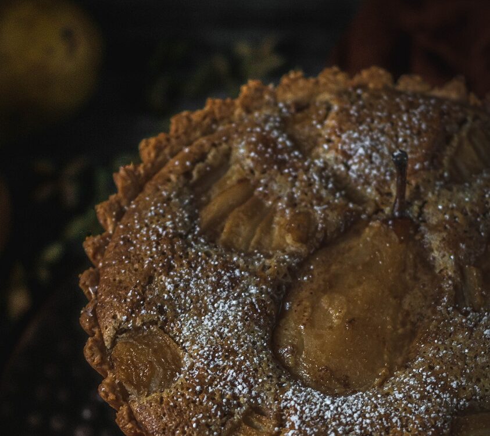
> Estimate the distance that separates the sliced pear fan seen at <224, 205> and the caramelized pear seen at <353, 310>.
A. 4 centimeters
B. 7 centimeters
B
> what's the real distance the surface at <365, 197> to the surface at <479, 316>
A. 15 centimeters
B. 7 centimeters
B
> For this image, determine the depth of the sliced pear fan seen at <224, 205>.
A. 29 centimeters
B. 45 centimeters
B
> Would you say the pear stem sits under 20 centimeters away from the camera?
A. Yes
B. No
B
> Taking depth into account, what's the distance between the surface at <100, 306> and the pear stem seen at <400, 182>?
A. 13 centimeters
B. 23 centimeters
A
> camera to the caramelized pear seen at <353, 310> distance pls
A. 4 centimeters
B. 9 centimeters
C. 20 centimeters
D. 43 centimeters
D
